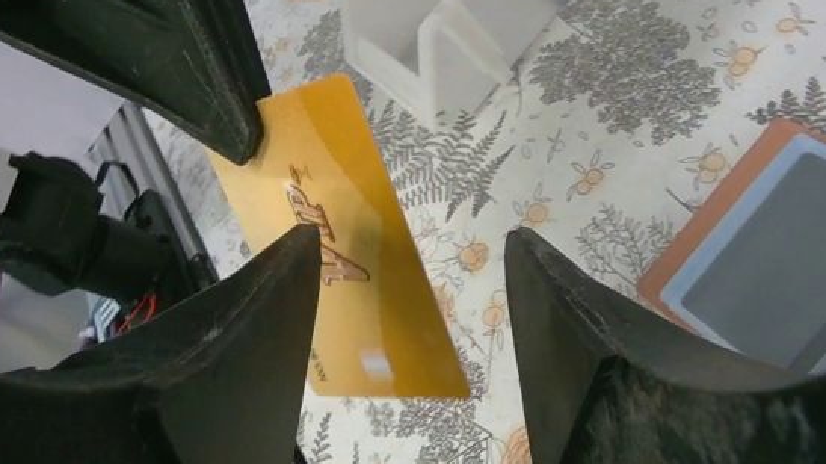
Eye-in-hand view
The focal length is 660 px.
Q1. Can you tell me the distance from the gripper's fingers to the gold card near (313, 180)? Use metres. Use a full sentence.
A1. Measured from the fingertips, the gold card near (313, 180) is 0.029 m away.

